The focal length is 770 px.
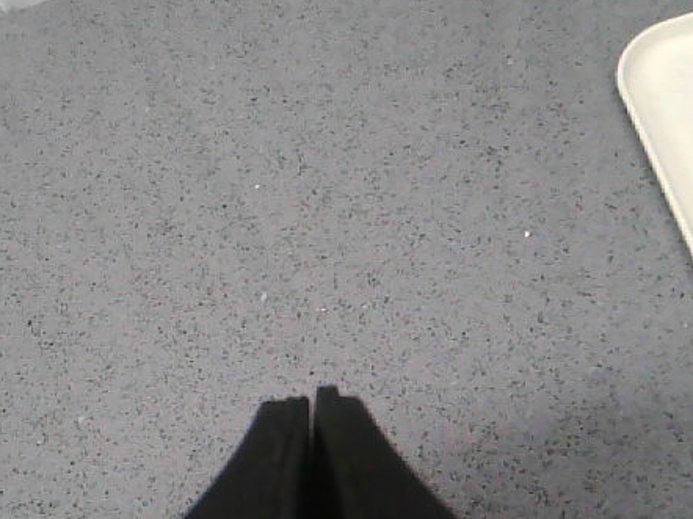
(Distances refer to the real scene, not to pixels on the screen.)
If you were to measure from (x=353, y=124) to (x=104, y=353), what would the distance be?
0.651ft

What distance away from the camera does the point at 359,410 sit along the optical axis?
0.116 meters

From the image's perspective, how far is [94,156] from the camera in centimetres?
50.6

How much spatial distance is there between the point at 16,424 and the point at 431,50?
0.327 meters

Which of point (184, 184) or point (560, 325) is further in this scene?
point (184, 184)

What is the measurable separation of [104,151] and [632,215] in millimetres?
328

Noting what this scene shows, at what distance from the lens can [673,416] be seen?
0.344 meters

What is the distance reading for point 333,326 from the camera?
1.330 ft

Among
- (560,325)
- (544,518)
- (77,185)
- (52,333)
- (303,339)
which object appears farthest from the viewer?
(77,185)

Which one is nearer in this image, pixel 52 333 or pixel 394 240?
pixel 394 240

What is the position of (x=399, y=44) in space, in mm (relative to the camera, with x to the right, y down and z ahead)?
(32, -133, 483)

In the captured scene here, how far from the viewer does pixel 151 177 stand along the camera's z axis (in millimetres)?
485

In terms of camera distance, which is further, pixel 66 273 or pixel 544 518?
pixel 66 273

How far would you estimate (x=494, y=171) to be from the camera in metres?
0.424

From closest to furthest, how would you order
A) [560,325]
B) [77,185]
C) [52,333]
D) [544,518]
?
[544,518] → [560,325] → [52,333] → [77,185]

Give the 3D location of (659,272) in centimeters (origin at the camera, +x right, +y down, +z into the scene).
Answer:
(14.8, 0.6, 37.5)

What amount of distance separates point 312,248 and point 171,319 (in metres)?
0.090

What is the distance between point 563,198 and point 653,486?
0.148 meters

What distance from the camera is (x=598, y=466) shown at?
34.2 cm

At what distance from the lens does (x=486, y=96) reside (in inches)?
17.62

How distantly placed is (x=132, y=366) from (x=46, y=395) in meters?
0.054

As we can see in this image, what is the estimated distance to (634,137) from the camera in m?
0.411

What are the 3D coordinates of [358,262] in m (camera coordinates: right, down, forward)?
(0.006, 0.002, 0.419)
